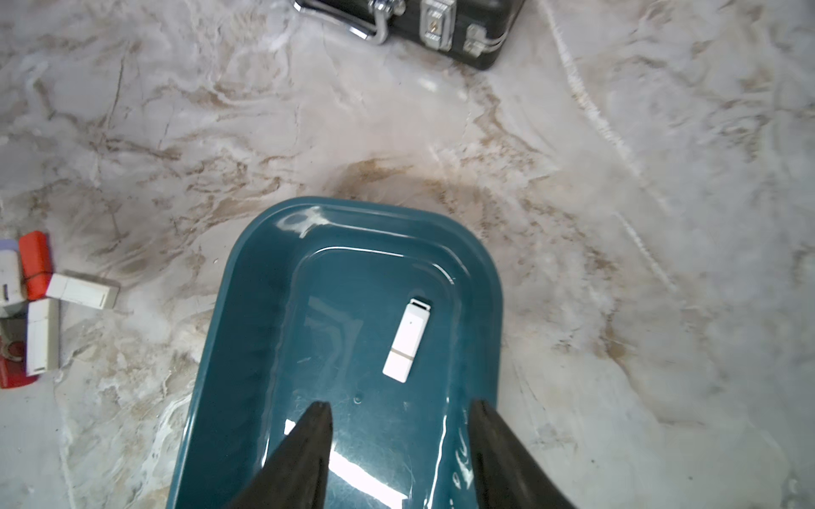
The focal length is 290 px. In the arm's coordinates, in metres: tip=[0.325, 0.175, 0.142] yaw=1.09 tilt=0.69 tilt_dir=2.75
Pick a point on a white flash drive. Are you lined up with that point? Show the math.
White flash drive: at (417, 311)
Spot straight below the gripper: (415, 364)
Gap right in the image ≈ 0.002 m
Gap up in the image ≈ 0.036 m
Image right, in the arm's axes = (cos(yaw), sin(yaw)) = (cos(1.09), sin(1.09)) = (0.462, 0.887)
Image up, in the arm's axes = (-sin(yaw), cos(yaw)) = (-0.887, 0.462)
Move = gap right × image right + gap up × image up = 0.002 × (0.462, 0.887) + 0.036 × (-0.887, 0.462) = (-0.031, 0.018) m
New position = tip + move = (0.325, 0.175) + (-0.031, 0.018) = (0.294, 0.193) m
Distance to move = √((-0.031)² + 0.018²) = 0.036 m
Lined up (within 0.02 m)? 0.036 ≥ 0.02, so no
